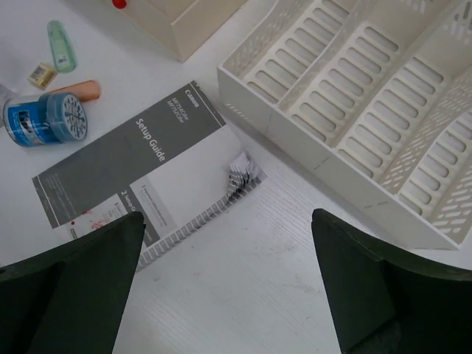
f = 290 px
1. Along the line the hand is pointing, how far ahead of the fingertips does the blue cylinder @ (48, 118) lie? (Unit: centimetres) Number only.
19.8
2. Can you see if the blue cylinder @ (48, 118) is left of the fingertips? Return a boolean.
True
